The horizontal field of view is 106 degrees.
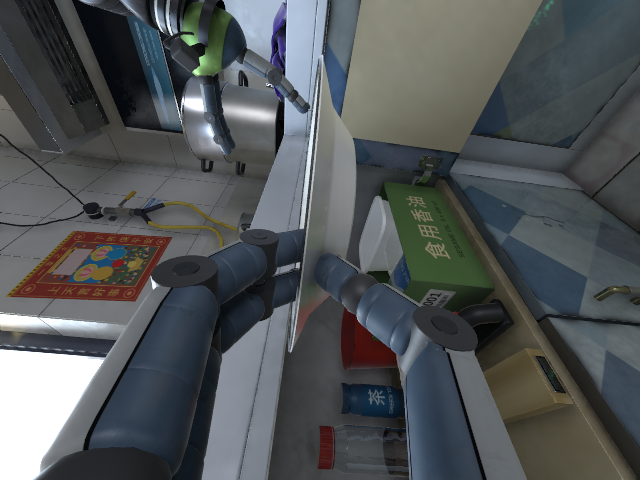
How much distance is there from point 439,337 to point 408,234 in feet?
1.347

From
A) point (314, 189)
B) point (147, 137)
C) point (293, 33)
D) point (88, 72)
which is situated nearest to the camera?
point (314, 189)

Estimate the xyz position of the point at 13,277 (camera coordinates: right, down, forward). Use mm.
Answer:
(-1071, 131, 849)

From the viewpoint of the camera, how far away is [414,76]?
44.5cm

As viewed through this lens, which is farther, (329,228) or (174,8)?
(174,8)

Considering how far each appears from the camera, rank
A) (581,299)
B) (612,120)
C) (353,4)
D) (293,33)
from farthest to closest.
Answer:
(612,120)
(293,33)
(353,4)
(581,299)

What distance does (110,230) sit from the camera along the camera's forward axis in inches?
41.52

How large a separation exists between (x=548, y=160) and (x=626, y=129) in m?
0.136

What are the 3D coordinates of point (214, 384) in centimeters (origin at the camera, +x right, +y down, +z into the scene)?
(-3.1, 4.3, 7.2)

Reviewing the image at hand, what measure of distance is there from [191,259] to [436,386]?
78 millimetres

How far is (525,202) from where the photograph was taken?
0.532 metres

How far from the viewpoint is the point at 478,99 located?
0.467 metres

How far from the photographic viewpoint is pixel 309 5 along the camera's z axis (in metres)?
0.463

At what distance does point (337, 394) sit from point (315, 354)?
0.128 meters

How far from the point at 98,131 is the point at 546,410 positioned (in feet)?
5.401

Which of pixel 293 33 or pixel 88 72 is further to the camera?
pixel 88 72

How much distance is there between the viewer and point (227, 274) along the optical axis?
79 mm

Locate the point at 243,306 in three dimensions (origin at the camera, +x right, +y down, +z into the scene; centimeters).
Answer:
(-3.0, 2.6, 9.6)

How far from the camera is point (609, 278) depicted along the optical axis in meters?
0.387

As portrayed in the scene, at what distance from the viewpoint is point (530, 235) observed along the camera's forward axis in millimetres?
445

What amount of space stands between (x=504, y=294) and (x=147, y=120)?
1.464m

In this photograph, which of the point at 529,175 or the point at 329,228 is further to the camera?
the point at 529,175

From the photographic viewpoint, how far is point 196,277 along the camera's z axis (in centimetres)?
6.9
